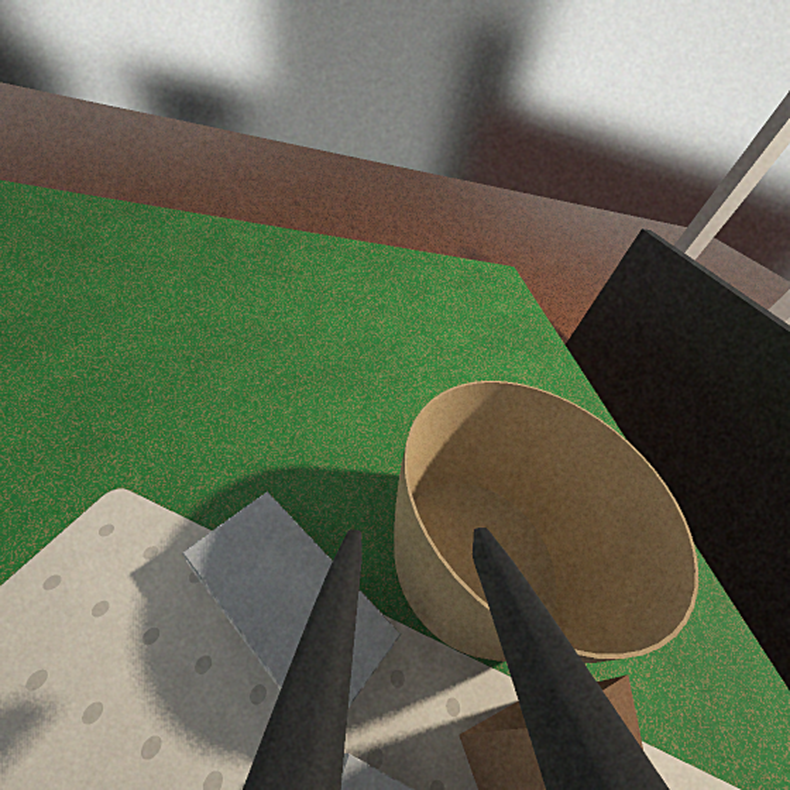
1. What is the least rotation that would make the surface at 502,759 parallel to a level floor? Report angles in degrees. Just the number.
90
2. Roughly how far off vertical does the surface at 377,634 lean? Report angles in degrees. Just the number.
90
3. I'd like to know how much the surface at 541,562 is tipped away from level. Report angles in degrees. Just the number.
0
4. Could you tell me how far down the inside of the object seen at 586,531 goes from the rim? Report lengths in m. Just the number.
0.11
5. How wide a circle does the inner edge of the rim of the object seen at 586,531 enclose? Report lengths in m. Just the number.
0.15
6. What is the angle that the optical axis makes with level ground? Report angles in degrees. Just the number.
44
